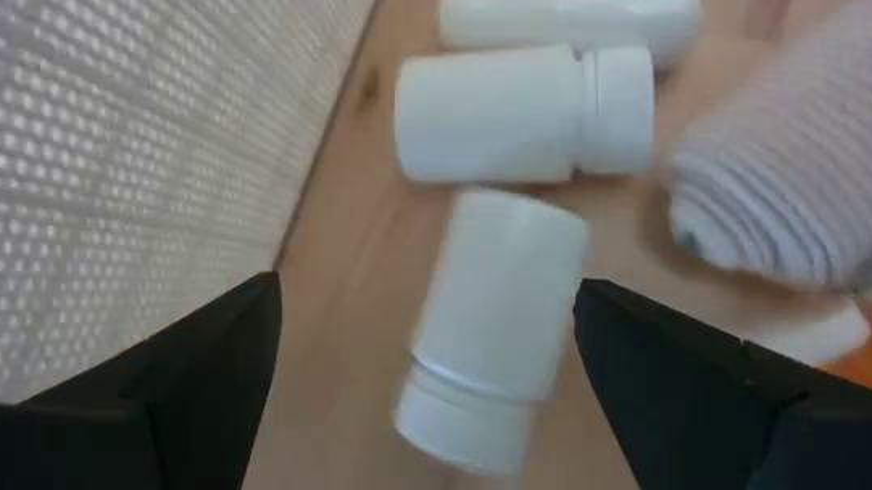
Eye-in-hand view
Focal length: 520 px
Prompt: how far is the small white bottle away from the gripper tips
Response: Looks like 3.6 cm.

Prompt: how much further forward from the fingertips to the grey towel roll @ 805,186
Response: Something like 1.7 cm.

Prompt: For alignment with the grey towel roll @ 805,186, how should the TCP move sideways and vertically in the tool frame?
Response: 8.7 cm to the right and 1.9 cm up should do it.

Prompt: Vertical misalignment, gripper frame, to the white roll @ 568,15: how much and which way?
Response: Just 5.6 cm up.

